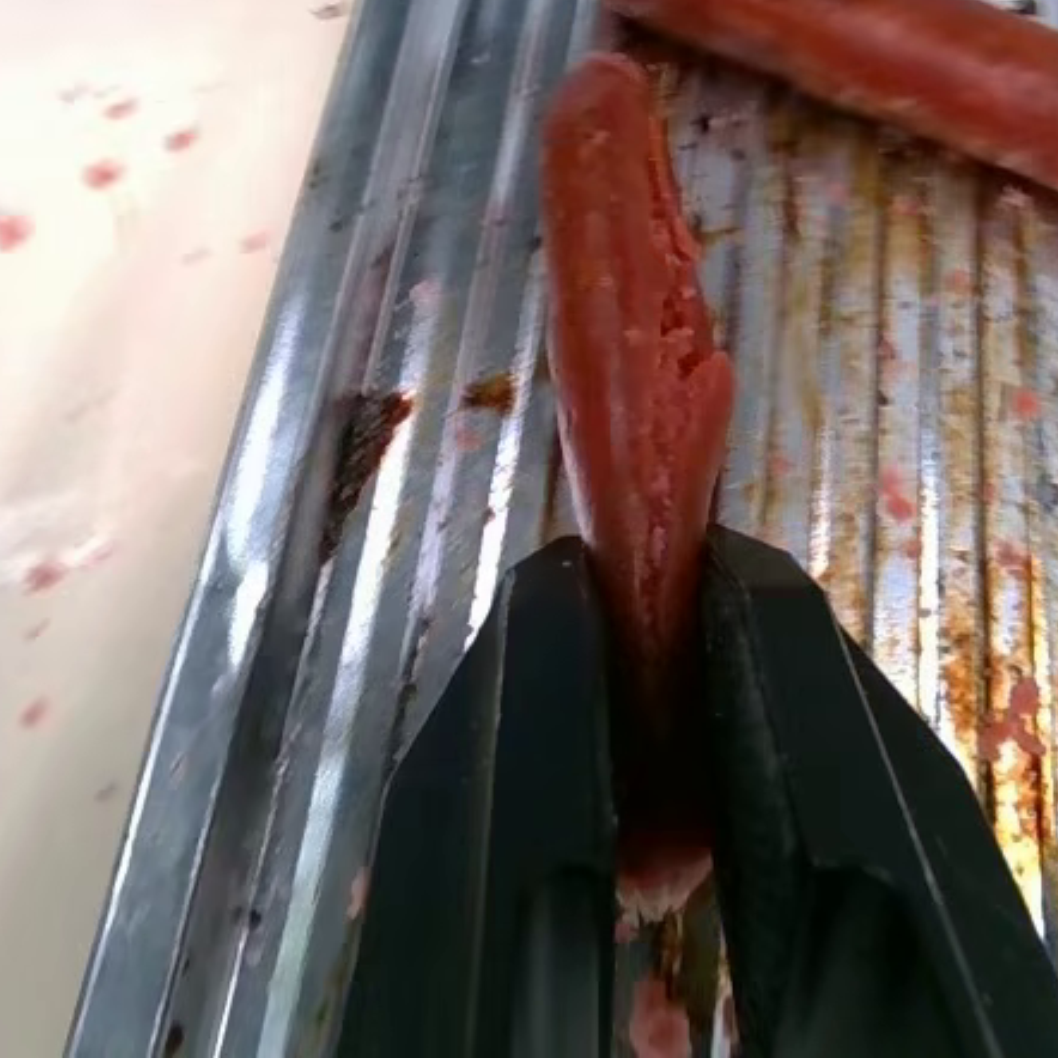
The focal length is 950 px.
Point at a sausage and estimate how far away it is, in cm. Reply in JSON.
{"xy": [640, 369], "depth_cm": 8.9}
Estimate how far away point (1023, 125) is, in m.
0.12
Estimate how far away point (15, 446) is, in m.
0.12
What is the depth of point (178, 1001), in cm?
9.1
